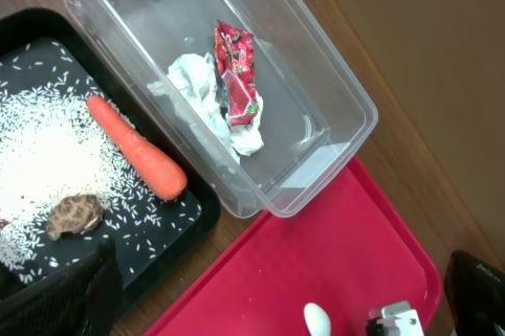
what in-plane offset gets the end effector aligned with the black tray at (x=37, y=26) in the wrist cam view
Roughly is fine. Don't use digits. left: twenty-five centimetres, up: three centimetres
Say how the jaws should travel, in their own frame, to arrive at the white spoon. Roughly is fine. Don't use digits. right: four centimetres, down: thirty-one centimetres, forward: twenty-two centimetres
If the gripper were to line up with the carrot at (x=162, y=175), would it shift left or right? left
